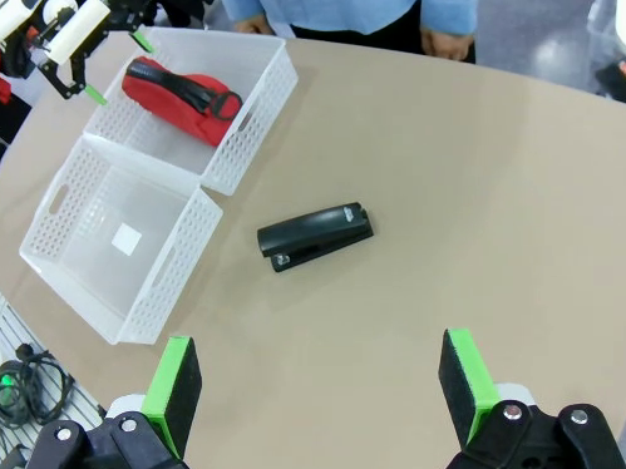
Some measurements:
[INFO] longest extent of the black stapler: 11 cm
[INFO] further back: the small white label at pixel column 127, row 237 or the black stapler: the small white label
[INFO] the small white label at pixel column 127, row 237 distance from the black stapler at pixel column 294, row 242: 29 cm
